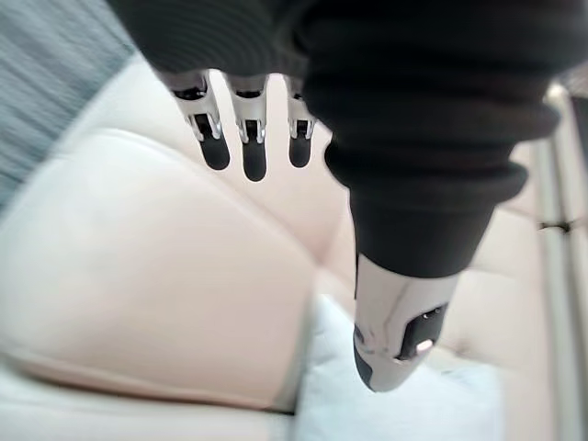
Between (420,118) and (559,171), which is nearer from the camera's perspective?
(420,118)

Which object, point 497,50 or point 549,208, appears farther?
point 549,208

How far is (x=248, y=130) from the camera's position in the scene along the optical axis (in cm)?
15.8

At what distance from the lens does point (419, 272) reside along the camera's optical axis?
0.065 meters

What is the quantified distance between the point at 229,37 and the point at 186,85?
0.172 feet

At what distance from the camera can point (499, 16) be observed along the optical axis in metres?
0.040

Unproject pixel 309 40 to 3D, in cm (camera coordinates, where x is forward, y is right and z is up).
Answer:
(5.3, 0.2, 3.5)

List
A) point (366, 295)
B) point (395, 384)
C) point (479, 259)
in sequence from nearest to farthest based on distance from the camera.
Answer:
point (366, 295) < point (395, 384) < point (479, 259)

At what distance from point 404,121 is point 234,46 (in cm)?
4.2

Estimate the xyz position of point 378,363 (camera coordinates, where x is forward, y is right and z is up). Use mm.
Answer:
(90, 25, -44)

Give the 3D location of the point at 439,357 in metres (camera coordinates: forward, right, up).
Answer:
(0.556, 0.278, -0.261)

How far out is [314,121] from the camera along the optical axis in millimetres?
148

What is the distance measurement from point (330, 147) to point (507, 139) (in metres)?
0.034

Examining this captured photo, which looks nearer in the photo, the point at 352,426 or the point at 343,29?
the point at 343,29

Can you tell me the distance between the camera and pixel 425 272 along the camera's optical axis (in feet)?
0.211

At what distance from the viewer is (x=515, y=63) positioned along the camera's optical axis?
1.72 inches

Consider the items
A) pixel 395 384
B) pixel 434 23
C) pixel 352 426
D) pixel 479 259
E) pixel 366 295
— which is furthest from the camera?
pixel 479 259

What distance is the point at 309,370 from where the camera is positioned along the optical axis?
0.356 m

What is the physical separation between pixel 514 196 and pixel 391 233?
29 millimetres

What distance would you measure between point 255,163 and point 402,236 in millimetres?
139

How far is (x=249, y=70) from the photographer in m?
0.071

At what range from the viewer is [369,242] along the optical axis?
68 millimetres

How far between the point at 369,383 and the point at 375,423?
283 mm
